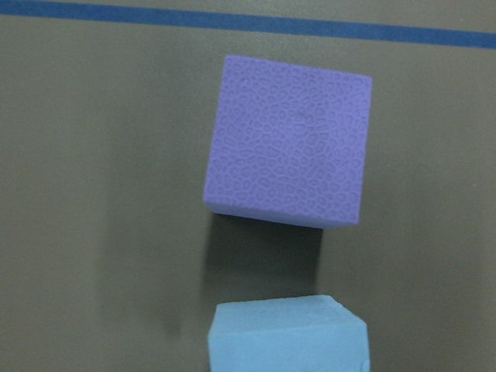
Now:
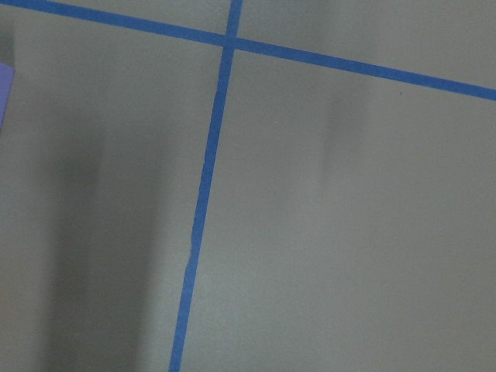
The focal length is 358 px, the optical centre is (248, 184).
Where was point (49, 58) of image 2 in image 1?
[380, 102]
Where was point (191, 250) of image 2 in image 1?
out of view
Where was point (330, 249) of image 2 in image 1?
out of view
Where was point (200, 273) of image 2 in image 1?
out of view
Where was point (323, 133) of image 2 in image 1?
out of view
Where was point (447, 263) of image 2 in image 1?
out of view
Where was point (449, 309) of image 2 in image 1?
out of view
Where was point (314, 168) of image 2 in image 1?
out of view
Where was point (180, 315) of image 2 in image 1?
out of view
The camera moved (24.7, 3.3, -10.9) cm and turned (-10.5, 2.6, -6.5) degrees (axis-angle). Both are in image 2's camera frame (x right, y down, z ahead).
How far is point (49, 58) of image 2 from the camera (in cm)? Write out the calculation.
Same point in image 1: (380, 102)
Lens distortion: small
Without the rotation = (380, 102) rotated by (10.5, -2.6, 6.5) degrees = (381, 47)
Shift in x = 381 - 49 = 332 px
Pixels from centre = 381 - 248 = 133 px
Depth = (focal length * move right - pixels from centre * move ahead) / shift = (358 * 24.7 - 133 * (-10.9)) / 332 = (8842.6 - (-1449.7)) / 332 = 10292.3 / 332 = 31.0 cm
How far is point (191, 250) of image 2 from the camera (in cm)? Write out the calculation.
Same point in image 1: out of view, so can't triangulate
Depth by eye: about 32.7 cm
